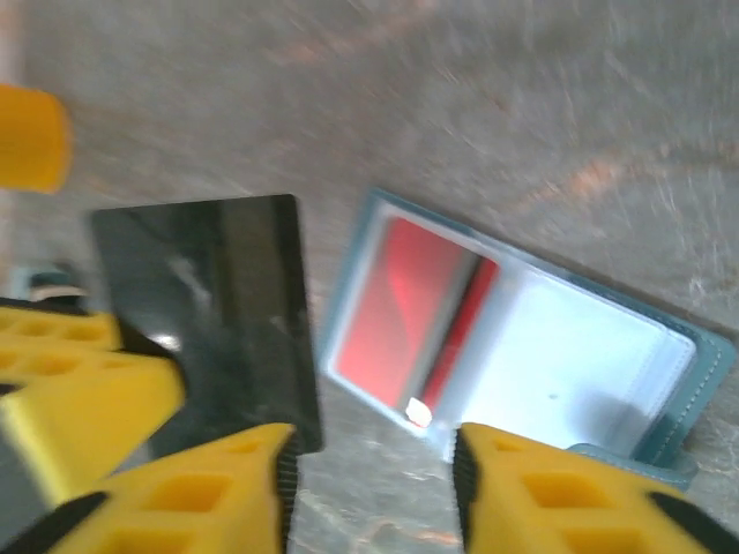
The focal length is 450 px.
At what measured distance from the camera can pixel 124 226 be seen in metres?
0.119

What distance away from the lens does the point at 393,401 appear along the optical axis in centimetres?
21.7

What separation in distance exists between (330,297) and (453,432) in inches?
3.71

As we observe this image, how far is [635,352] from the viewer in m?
0.159

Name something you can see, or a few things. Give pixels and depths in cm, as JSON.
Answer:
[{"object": "dark credit card", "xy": [208, 335], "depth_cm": 12.9}, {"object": "red credit card", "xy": [410, 306], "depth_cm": 20.8}]

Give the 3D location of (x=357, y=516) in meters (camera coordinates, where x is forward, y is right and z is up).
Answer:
(0.247, -0.009, -0.134)

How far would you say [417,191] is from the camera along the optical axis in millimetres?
212

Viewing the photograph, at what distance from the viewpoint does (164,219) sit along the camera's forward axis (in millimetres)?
119

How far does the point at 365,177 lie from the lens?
22.8 centimetres

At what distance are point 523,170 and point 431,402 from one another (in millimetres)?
109

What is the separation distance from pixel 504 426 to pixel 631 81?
14.1cm

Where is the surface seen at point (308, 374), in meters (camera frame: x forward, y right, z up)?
(0.136, -0.020, -0.031)

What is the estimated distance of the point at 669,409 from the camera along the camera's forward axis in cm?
15.6

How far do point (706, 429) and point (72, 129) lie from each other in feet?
1.586

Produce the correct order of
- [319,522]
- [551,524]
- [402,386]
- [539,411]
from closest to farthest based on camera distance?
[551,524] < [539,411] < [402,386] < [319,522]

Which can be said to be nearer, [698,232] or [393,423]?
[698,232]

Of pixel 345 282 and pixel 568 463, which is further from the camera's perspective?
pixel 345 282

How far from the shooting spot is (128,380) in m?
0.117
